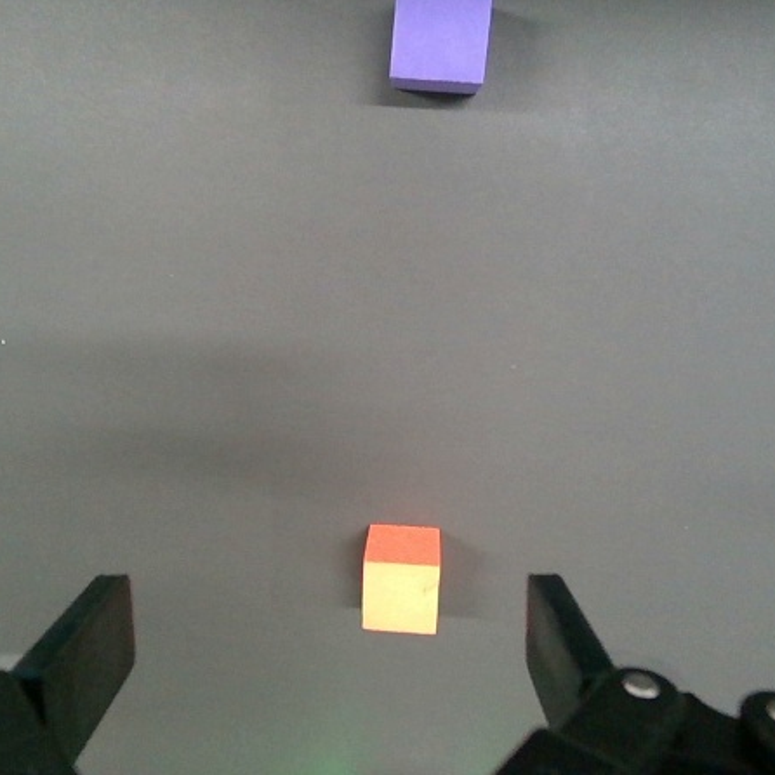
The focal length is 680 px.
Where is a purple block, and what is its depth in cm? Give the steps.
Pixel: (443, 18)
Edges: (393, 31), (486, 39)
Apparent span = √((486 - 393)² + (39 - 31)²) = 93 px
Actual span ≈ 5.9 cm
Distance = focal length × actual span / apparent span = 680 × 5.9 / 93 = 43.1 cm
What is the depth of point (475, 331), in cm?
53.2
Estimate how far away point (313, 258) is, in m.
0.53
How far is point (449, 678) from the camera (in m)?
0.61
